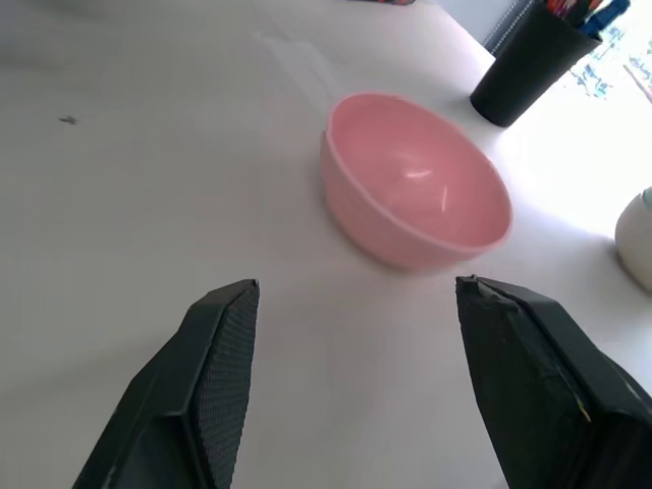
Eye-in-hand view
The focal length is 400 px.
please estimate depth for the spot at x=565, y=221 Around 15.6 inches.
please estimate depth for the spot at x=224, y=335 Around 2.9 inches.
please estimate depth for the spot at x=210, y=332 Around 2.8 inches.
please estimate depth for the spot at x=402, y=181 Around 12.0 inches.
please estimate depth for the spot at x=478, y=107 Around 18.2 inches.
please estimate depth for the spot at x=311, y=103 Around 13.0 inches.
